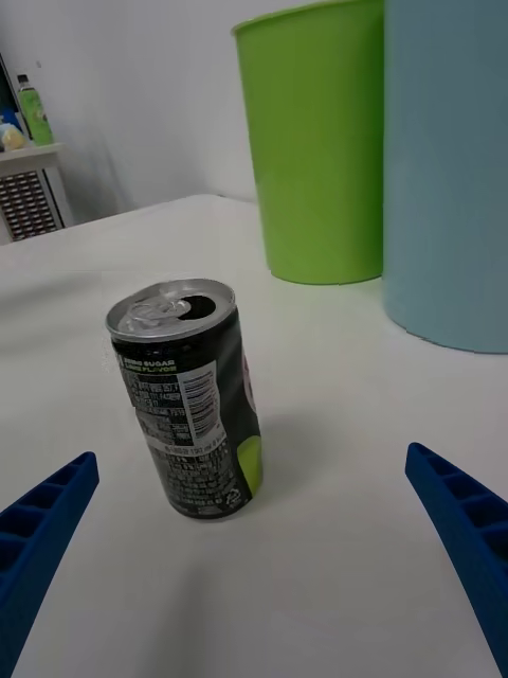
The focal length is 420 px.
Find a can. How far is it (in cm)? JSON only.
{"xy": [184, 366], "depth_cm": 15.1}
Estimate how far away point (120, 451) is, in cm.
24.7
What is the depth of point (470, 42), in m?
0.203
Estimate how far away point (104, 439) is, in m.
0.258
